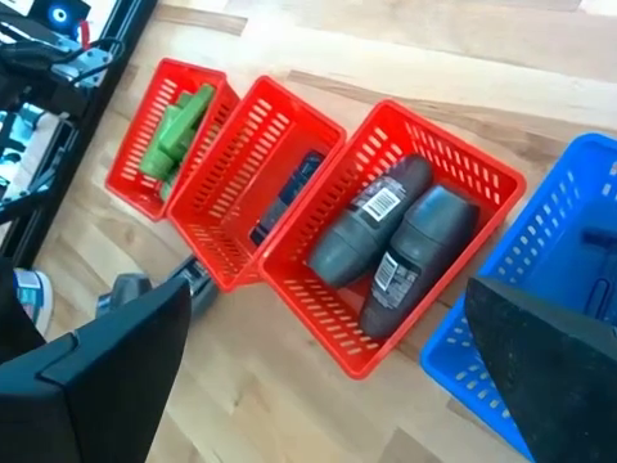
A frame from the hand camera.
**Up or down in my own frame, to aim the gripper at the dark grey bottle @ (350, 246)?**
down

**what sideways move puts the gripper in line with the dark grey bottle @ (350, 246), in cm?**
right by 2.5 cm

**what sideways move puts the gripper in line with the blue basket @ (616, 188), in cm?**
right by 16.6 cm

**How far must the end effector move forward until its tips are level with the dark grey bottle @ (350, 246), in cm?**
17.1 cm

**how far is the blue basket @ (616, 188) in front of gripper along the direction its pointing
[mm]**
128 mm

